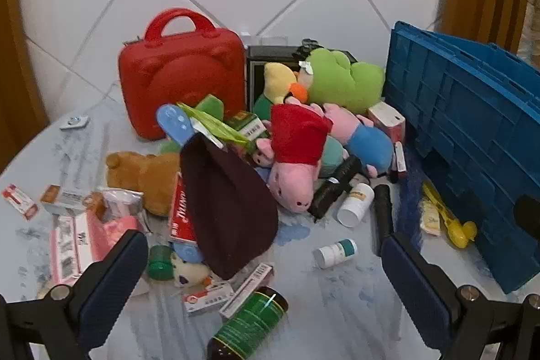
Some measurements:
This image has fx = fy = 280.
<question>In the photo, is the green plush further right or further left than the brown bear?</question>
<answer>right</answer>
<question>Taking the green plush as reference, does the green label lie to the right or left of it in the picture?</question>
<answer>left</answer>
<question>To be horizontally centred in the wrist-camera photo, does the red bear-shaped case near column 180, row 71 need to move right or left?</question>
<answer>right</answer>
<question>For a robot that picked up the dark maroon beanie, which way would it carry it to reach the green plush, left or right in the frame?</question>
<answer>right</answer>
